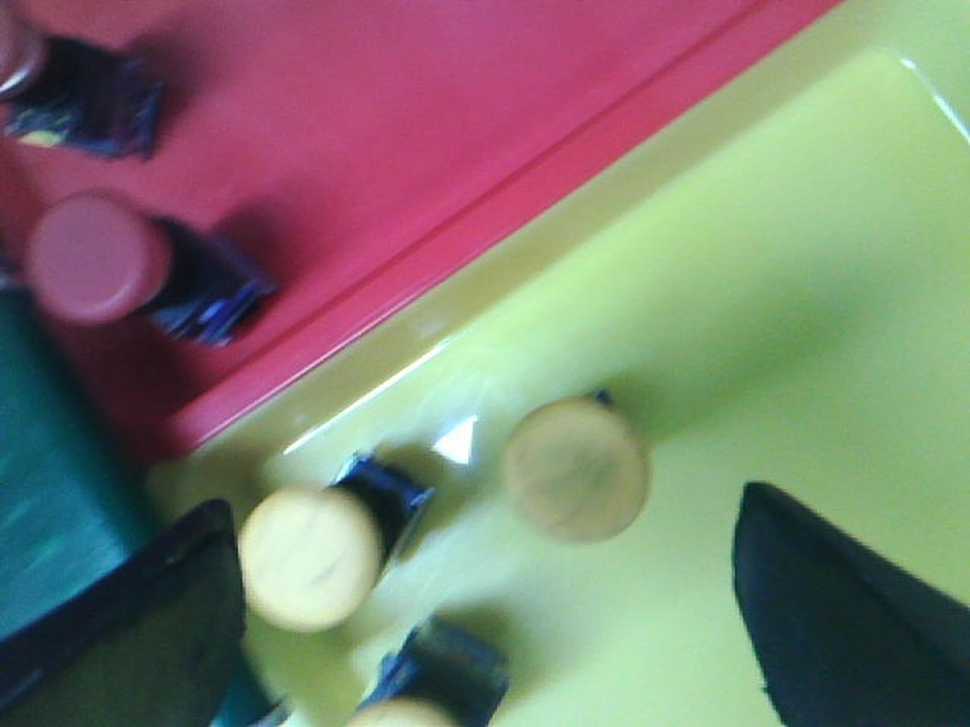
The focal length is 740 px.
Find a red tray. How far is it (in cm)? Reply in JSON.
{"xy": [369, 143], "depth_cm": 28.2}
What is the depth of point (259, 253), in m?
0.28
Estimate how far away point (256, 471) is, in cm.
28.1
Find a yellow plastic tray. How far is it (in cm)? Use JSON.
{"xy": [760, 279], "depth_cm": 26.3}
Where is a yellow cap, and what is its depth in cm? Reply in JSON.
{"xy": [311, 549], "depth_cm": 19.9}
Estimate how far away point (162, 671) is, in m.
0.09
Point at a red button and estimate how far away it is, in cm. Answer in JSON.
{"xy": [99, 258], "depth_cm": 21.1}
